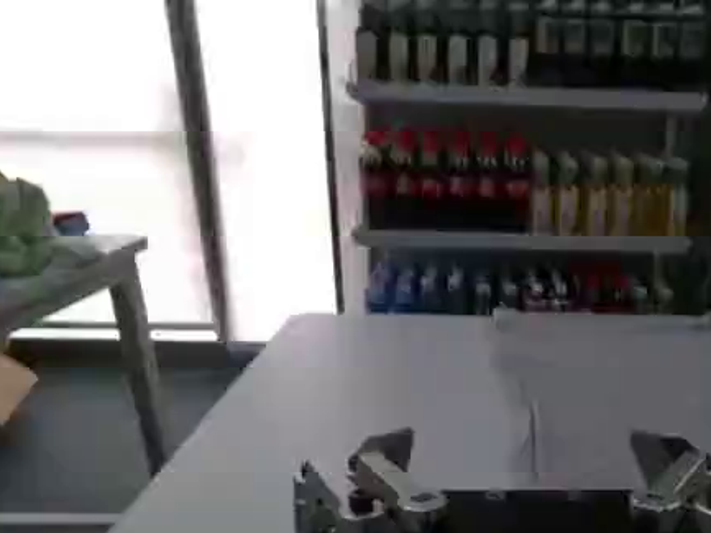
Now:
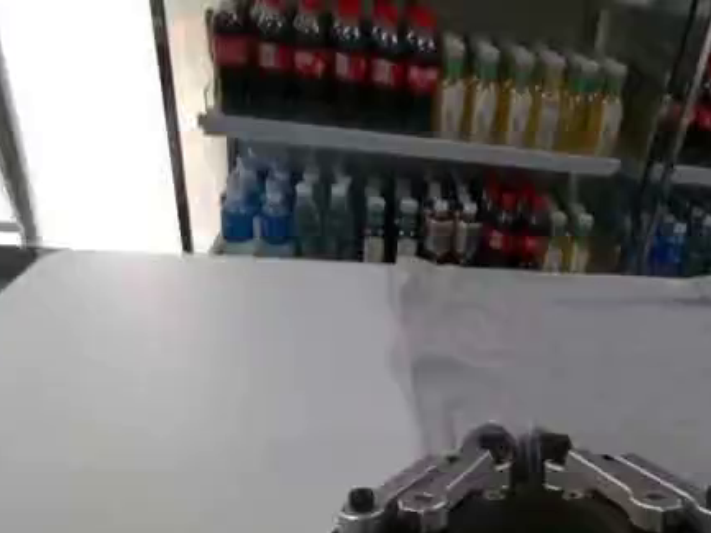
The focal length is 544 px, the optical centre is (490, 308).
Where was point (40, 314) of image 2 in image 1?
[293, 344]
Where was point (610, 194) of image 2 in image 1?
[687, 269]
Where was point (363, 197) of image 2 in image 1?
[473, 284]
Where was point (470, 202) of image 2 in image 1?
[561, 284]
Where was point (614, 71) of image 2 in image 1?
[679, 166]
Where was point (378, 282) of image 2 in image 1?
[481, 325]
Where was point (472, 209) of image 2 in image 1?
[563, 289]
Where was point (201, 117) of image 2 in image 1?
[353, 231]
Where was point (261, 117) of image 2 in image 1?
[397, 228]
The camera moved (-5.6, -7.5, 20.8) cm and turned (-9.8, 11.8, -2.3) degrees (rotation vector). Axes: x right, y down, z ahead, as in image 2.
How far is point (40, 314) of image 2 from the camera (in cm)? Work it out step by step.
Match in image 1: (293, 344)
Lens distortion: small
Corrected for the turn = (293, 344) rotated by (9.8, -11.8, 2.3) degrees = (153, 238)
Shift in x = 153 - 40 = 113 px
Pixels from centre = 153 - 490 = -337 px
Depth = (focal length * move right - pixels from centre * move ahead) / shift = (544 * (-5.6) - (-337) * 20.8) / 113 = (-3046.4 - (-7009.6)) / 113 = 3963.2 / 113 = 35.1 cm
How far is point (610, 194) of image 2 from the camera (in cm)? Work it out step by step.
Match in image 1: (687, 269)
Lens distortion: small
Corrected for the turn = (687, 269) rotated by (9.8, -11.8, 2.3) degrees = (574, 183)
Shift in x = 574 - 610 = -36 px
Pixels from centre = 574 - 490 = 84 px
Depth = (focal length * move right - pixels from centre * move ahead) / shift = (544 * (-5.6) - 84 * 20.8) / (-36) = (-3046.4 - 1747.2) / (-36) = -4793.6 / (-36) = 133.2 cm
